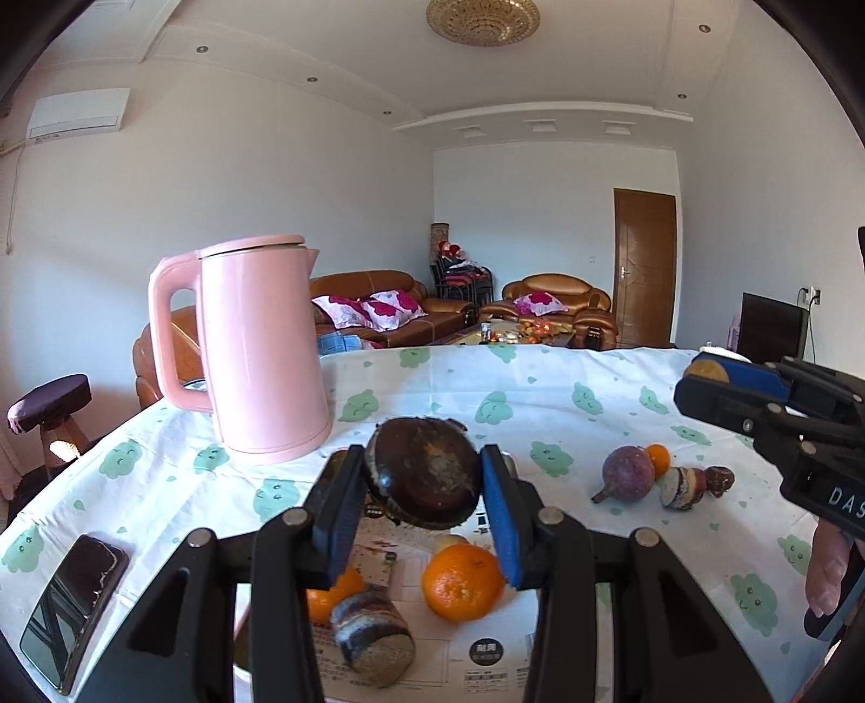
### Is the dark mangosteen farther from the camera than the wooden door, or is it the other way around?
The wooden door.

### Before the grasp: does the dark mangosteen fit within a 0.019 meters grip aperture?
No.

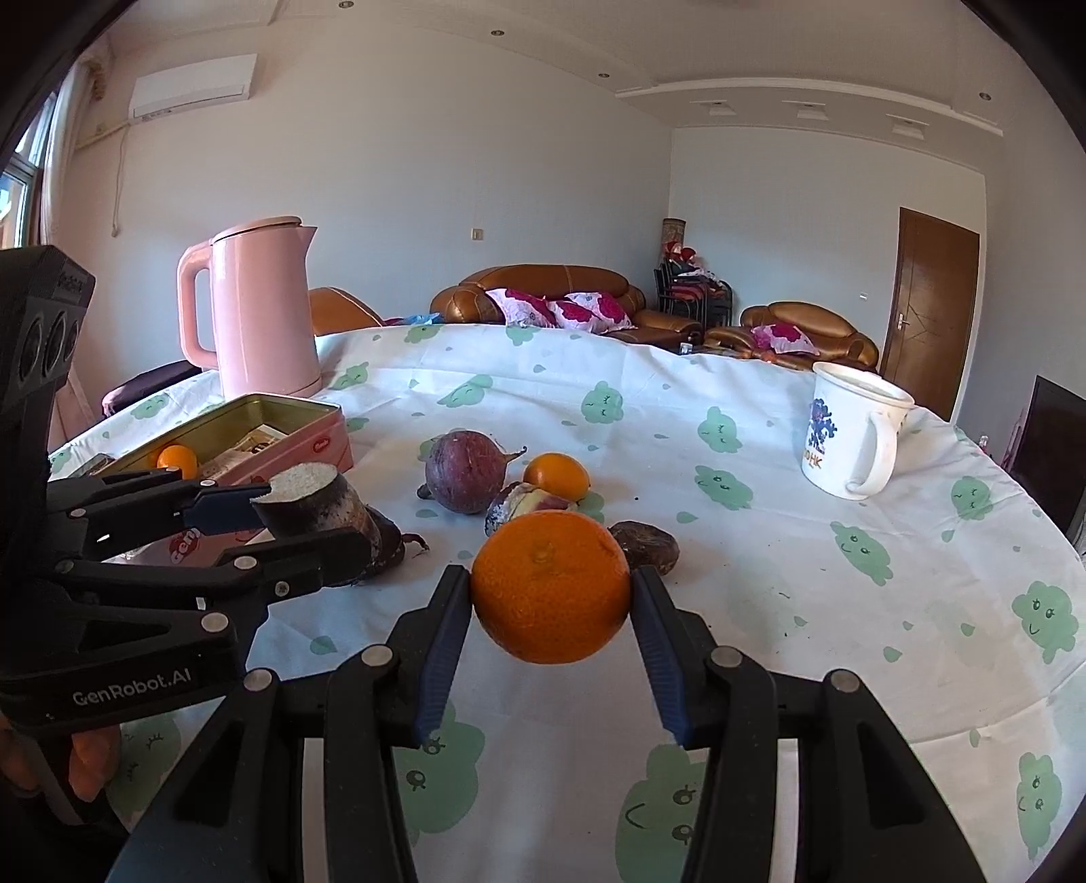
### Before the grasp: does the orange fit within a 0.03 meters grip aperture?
No.

